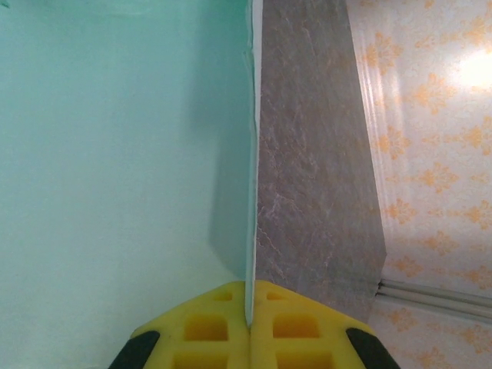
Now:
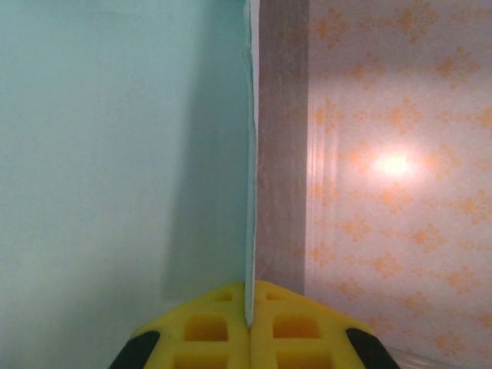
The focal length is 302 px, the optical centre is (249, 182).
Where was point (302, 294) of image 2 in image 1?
[384, 253]
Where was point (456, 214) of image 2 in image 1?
out of view
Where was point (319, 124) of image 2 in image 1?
[372, 67]
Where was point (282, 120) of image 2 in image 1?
[321, 82]
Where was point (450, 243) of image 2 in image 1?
out of view
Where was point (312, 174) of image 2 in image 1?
[373, 127]
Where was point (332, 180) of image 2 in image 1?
[399, 129]
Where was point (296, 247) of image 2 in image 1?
[367, 212]
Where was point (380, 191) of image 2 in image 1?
[465, 130]
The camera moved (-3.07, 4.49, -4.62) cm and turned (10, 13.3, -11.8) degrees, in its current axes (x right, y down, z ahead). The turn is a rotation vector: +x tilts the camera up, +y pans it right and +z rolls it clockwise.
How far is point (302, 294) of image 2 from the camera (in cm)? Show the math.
Match in image 1: (384, 253)
Lens distortion: small
Corrected for the turn = (384, 253) rotated by (-10, -13.3, 11.8) degrees = (290, 324)
Parallax in y = 324 - 294 = 30 px
Pixels from centre = 324 - 182 = 142 px
Depth = (focal length · move down - pixels from centre · move ahead) / parallax = (302 · 4.49 - 142 · (-4.62)) / 30 = (1355.98 - (-656.04)) / 30 = 2012.02 / 30 = 67.1 cm
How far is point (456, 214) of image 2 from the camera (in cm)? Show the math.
Match in image 1: out of view, so can't triangulate
Estimated depth ≈ 50.2 cm
